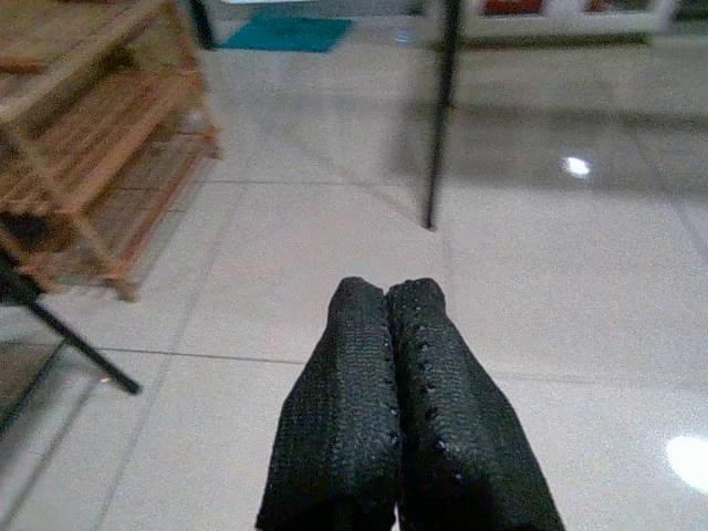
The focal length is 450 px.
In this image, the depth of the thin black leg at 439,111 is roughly 80.8cm.
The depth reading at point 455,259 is 95.2cm.
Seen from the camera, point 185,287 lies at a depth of 96.1cm.
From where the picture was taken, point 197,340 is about 88.0cm away.
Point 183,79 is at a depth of 103.1cm.
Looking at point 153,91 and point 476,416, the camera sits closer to point 476,416.
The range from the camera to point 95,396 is 82.3cm.
